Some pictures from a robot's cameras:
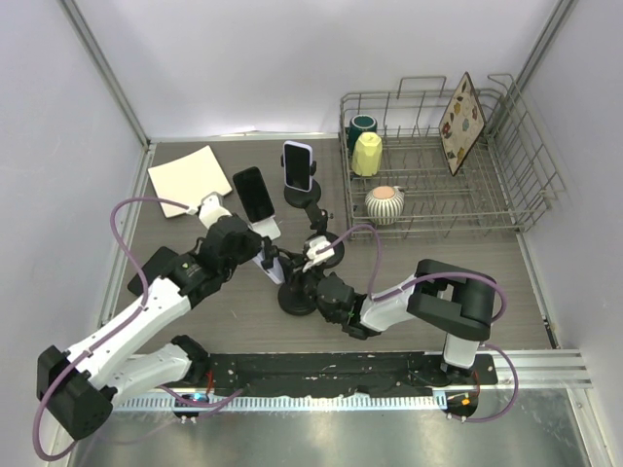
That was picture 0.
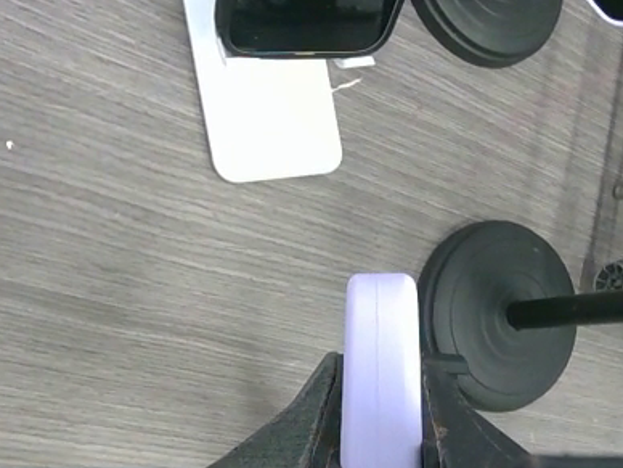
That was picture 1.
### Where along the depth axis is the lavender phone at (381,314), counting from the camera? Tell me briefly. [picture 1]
Its depth is about 11.6 cm.

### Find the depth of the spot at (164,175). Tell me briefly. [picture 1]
Somewhere near 30.1 cm.

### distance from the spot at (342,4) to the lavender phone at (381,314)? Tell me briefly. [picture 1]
Straight line: 17.7 cm.

